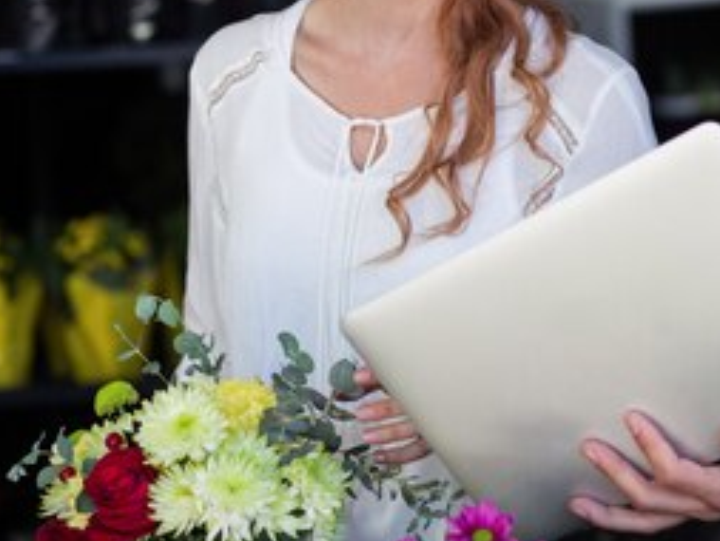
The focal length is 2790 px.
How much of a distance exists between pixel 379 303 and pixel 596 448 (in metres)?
0.24

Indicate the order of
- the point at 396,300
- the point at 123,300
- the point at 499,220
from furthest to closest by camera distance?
the point at 123,300 > the point at 499,220 > the point at 396,300

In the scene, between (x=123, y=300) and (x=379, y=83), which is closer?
(x=379, y=83)

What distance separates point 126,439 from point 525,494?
36cm

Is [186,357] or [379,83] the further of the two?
[379,83]

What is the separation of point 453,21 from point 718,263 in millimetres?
745

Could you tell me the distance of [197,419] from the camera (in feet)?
6.73

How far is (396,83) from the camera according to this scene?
2705 mm

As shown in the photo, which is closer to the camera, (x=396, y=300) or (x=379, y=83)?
(x=396, y=300)

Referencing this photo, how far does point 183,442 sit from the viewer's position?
6.69 feet

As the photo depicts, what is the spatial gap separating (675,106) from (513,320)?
366 centimetres

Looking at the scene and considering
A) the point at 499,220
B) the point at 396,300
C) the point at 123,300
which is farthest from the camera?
the point at 123,300

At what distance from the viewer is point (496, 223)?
261 cm

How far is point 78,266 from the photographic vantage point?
4.61 m

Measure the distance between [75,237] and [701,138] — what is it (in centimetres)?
278

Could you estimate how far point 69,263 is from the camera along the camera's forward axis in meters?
4.62

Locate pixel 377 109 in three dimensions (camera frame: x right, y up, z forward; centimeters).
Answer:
(2, 15, 269)

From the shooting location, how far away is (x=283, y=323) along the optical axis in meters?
2.66

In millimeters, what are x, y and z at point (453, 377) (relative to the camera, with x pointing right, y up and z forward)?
(72, -81, 2137)

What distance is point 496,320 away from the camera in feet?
6.78

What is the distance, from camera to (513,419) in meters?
2.18

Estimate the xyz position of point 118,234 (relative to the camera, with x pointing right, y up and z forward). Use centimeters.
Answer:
(-40, 6, 463)

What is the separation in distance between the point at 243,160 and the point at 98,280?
6.39ft
